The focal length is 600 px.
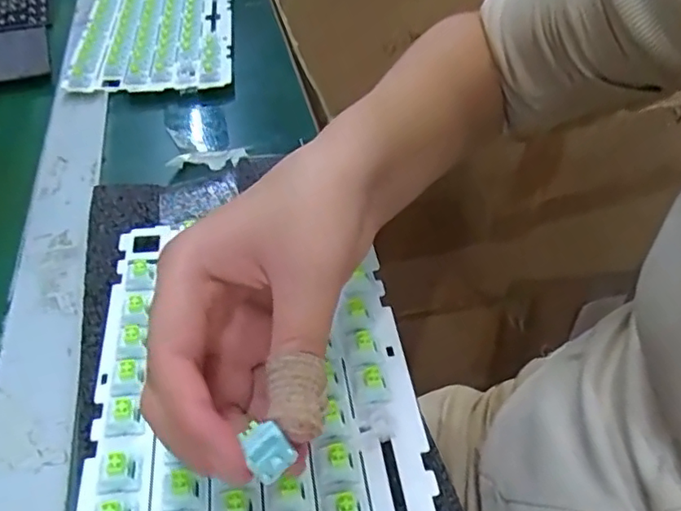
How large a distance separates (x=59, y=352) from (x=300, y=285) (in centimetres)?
15.3

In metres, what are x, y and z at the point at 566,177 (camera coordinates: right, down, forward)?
(0.284, -0.096, 0.800)

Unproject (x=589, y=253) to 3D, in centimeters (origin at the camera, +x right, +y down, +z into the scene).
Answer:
(33.9, 0.1, 86.0)

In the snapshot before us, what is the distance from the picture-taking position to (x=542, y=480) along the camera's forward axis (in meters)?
0.337

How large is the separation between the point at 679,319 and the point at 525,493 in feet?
0.467

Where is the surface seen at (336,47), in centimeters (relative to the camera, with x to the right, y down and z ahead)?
(-1.1, -37.4, 113.1)

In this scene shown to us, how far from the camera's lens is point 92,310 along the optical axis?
27.8cm

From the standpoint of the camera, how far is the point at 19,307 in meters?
0.296

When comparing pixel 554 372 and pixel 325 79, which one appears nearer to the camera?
pixel 554 372

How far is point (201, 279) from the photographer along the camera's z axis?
0.189 meters

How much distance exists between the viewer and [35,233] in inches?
13.33

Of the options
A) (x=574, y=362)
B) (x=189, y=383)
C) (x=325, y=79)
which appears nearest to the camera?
(x=189, y=383)

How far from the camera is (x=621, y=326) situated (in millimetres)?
361

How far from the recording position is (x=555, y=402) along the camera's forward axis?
1.214ft

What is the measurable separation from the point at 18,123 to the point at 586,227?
0.684 meters

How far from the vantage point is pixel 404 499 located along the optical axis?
0.685 feet

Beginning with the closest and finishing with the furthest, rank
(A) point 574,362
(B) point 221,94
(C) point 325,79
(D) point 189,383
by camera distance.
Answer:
(D) point 189,383 < (A) point 574,362 < (B) point 221,94 < (C) point 325,79

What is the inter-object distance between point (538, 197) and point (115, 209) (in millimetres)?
611

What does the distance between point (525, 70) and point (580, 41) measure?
35mm

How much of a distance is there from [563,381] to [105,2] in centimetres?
51.7

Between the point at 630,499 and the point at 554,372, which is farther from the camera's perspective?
the point at 554,372

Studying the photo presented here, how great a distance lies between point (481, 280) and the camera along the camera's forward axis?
845mm

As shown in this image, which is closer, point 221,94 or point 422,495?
point 422,495
